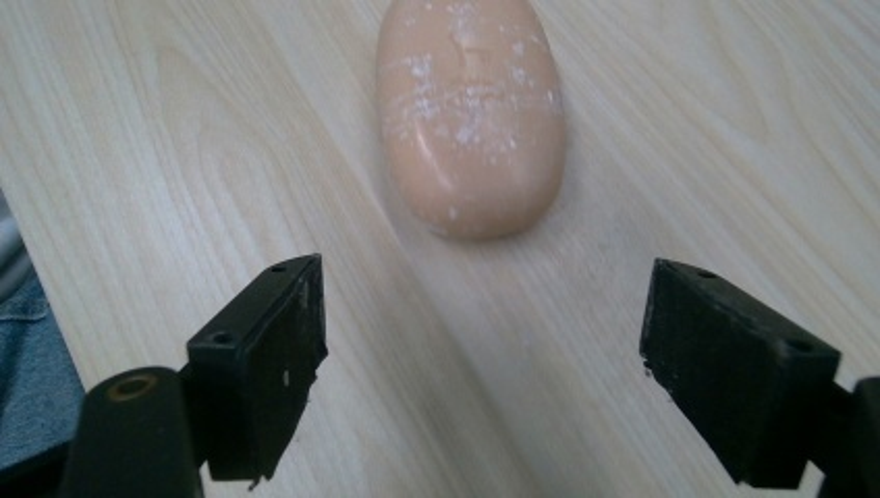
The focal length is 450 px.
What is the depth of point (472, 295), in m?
0.148
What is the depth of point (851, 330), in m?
0.142
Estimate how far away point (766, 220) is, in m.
0.150
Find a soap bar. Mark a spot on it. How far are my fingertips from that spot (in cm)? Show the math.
Where the fingertips would meet: pixel (474, 275), depth ≈ 11.2 cm
Soap bar: pixel (472, 115), depth ≈ 13.4 cm
Ahead = object depth - fingertip depth = 13.4 - 11.2 = 2.2 cm
Right of the fingertips ≈ 0.1 cm
Down from the fingertips ≈ -4.6 cm
Straight-line distance = sqrt(ahead^2 + right^2 + down^2) = sqrt(2.2^2 + 0.1^2 + (-4.6)^2) = 5.1 cm
